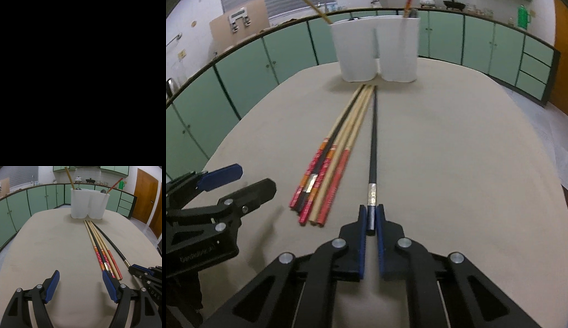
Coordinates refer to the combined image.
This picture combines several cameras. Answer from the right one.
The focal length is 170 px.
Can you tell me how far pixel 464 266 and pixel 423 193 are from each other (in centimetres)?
8.2

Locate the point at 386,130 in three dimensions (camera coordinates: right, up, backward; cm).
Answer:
(2.2, 3.7, -18.9)

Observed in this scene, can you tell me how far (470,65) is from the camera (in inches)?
60.01

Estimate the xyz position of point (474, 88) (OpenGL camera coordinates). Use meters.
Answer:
(0.199, 0.142, -0.248)

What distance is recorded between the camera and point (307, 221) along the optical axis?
0.130 metres

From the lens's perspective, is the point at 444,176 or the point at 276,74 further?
the point at 276,74

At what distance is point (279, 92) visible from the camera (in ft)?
1.131

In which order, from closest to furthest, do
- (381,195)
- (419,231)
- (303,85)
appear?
1. (419,231)
2. (381,195)
3. (303,85)

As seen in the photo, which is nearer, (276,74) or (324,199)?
(324,199)

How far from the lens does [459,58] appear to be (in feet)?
5.142

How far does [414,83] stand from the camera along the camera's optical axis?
0.267m

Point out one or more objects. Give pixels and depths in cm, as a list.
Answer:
- black chopstick (373,142): 17.4 cm
- white two-compartment holder (397,49): 22.6 cm
- beige table (467,167): 14.2 cm

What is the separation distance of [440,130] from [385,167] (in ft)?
0.273

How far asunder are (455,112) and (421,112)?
49 mm

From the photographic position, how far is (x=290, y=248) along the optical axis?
0.378ft

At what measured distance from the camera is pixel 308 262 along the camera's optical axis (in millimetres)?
67

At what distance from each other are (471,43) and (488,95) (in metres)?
1.920

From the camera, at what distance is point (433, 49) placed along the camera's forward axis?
1715 mm
